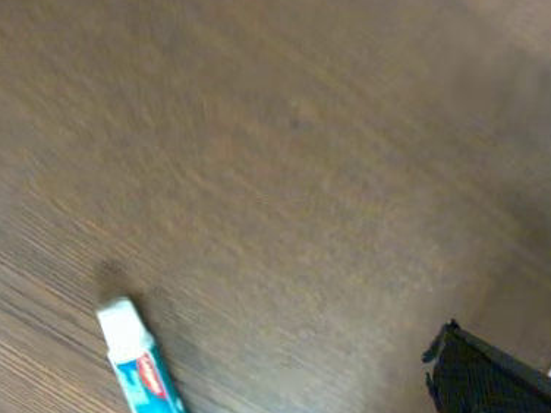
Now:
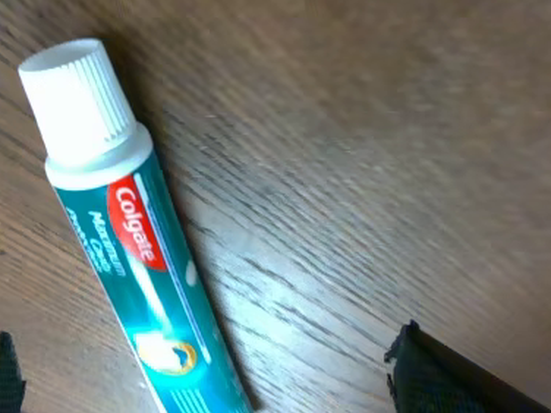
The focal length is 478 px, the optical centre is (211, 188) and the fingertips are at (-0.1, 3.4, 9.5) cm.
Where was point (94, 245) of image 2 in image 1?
[132, 389]
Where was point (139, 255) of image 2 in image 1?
[153, 391]
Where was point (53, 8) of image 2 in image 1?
[107, 290]
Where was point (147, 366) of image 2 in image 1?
out of view
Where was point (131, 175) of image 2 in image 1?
[147, 351]
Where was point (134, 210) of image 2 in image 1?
[149, 368]
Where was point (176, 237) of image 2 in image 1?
[170, 385]
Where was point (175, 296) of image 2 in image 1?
out of view
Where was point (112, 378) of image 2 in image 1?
out of view
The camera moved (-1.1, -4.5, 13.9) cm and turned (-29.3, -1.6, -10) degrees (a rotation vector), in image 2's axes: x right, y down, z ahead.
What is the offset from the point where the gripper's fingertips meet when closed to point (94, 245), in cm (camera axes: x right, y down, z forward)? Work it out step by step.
Same point in image 1: (132, 389)
Lens distortion: small
Without the rotation = (132, 389) rotated by (29.3, 1.6, 10) degrees = (140, 120)
Parallax in y = 120 - 245 = -125 px
Pixels from centre = 120 - 188 = -68 px
Depth = (focal length * move down - pixels from centre * move ahead) / parallax = (478 * (-4.5) - (-68) * 13.9) / (-125) = (-2151 - (-945.2)) / (-125) = -1205.8 / (-125) = 9.6 cm
Right of the camera = (x - centre x) * depth / focal length = (94 - 211) * 9.6 / 478 = -2.3 cm
Down from the camera = (y - centre y) * depth / focal length = (245 - 188) * 9.6 / 478 = 1.1 cm
From the fingertips = (right, down, depth) - fingertips = (-2.3, 1.1, 9.6) - (-0.1, 3.4, 9.5) = (-2.2, -2.3, 0.1) cm
Between the fingers? no
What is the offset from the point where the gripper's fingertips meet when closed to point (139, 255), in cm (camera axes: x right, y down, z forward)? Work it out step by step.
Same point in image 1: (153, 391)
Lens distortion: small
Without the rotation = (153, 391) rotated by (29.3, 1.6, 10) degrees = (159, 125)
Parallax in y = 125 - 255 = -130 px
Pixels from centre = 125 - 188 = -63 px
Depth = (focal length * move down - pixels from centre * move ahead) / parallax = (478 * (-4.5) - (-63) * 13.9) / (-130) = (-2151 - (-875.7)) / (-130) = -1275.3 / (-130) = 9.8 cm
Right of the camera = (x - centre x) * depth / focal length = (139 - 211) * 9.8 / 478 = -1.5 cm
Down from the camera = (y - centre y) * depth / focal length = (255 - 188) * 9.8 / 478 = 1.4 cm
From the fingertips = (right, down, depth) - fingertips = (-1.5, 1.4, 9.8) - (-0.1, 3.4, 9.5) = (-1.4, -2.0, 0.3) cm
Between the fingers? maybe
